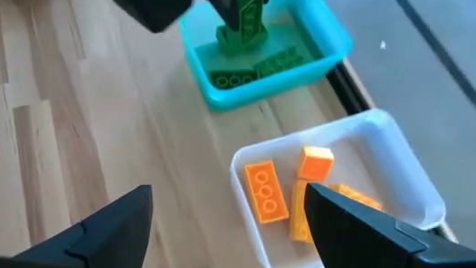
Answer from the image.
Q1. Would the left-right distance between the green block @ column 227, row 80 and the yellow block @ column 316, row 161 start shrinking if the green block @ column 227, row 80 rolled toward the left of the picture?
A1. No.

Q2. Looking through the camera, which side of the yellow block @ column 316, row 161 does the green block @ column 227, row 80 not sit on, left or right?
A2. Right.

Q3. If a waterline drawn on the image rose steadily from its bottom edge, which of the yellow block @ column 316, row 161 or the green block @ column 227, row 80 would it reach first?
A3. The yellow block.

